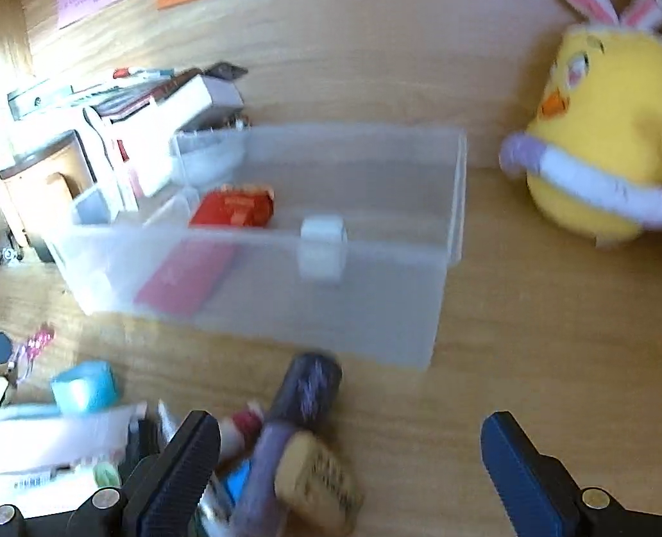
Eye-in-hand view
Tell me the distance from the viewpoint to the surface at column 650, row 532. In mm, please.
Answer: 46 mm
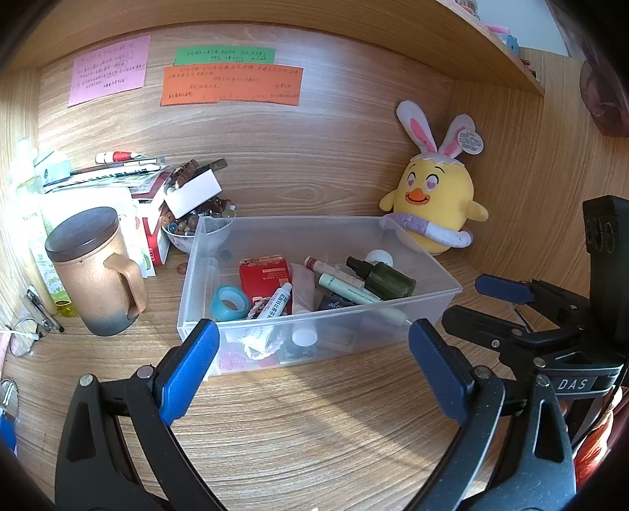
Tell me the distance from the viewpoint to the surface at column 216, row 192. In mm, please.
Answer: 285 mm
